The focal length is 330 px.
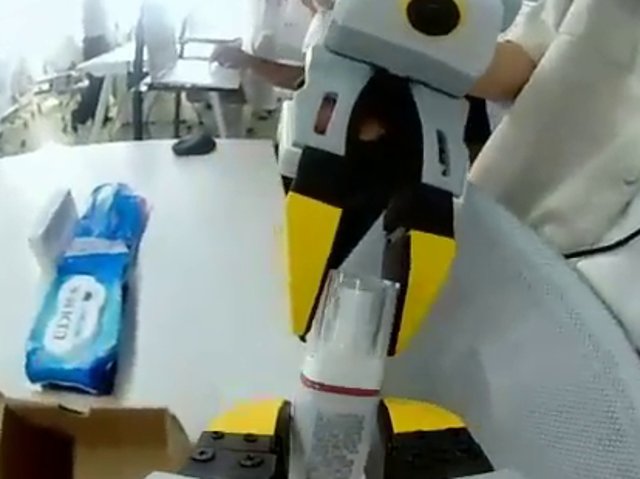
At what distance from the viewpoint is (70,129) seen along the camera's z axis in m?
2.344

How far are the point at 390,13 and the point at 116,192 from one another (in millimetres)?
438

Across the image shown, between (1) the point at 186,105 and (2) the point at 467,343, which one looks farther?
(1) the point at 186,105

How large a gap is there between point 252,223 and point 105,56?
2263 millimetres

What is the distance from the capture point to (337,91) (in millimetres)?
126

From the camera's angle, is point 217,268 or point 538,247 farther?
point 217,268

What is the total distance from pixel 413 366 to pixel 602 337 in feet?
0.646

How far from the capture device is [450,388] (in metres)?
0.275

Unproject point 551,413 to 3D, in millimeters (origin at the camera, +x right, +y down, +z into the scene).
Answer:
(175, 131, 175)

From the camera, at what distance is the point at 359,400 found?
0.319 ft

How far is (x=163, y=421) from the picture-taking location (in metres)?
0.194

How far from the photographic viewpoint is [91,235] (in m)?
0.347

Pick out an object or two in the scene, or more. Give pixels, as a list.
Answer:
- clear tube [331, 428]

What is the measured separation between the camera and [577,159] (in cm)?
19.8

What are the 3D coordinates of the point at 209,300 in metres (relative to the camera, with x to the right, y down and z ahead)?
(-0.134, 0.072, 0.374)

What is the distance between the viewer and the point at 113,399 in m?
0.249

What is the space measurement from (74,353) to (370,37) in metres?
0.350

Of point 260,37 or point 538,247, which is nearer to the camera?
point 538,247
